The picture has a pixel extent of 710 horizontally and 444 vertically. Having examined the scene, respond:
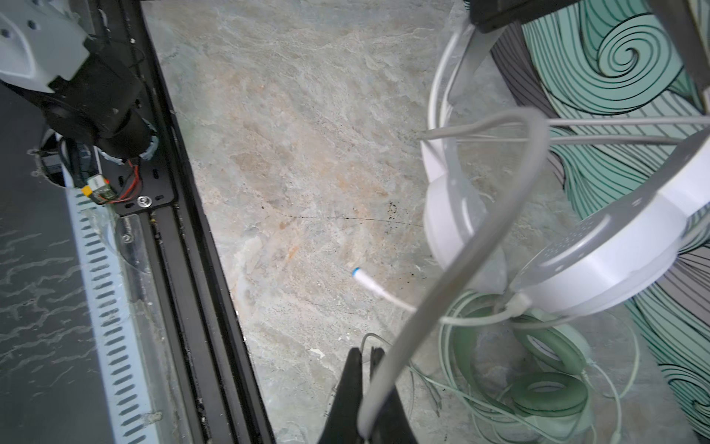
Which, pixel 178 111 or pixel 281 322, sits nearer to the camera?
pixel 281 322

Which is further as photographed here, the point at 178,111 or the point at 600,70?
the point at 600,70

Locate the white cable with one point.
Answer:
(538, 154)

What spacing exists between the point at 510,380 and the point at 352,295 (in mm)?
307

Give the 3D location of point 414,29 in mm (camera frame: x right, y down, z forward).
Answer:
(117, -419, 592)

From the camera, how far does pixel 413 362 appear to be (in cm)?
39.5

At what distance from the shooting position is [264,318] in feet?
1.18

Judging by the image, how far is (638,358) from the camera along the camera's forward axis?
1.683 ft

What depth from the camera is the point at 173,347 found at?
321 mm

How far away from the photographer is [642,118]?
0.46 m

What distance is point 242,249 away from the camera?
374 mm

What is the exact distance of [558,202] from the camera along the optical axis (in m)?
0.57

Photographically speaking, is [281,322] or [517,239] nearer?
[281,322]

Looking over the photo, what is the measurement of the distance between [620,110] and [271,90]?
0.66 metres

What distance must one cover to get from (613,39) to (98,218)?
88.1cm

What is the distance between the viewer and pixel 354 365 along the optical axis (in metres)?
0.08

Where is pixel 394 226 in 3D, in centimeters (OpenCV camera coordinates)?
(5.3, 1.3, 44.8)

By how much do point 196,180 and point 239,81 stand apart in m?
0.19
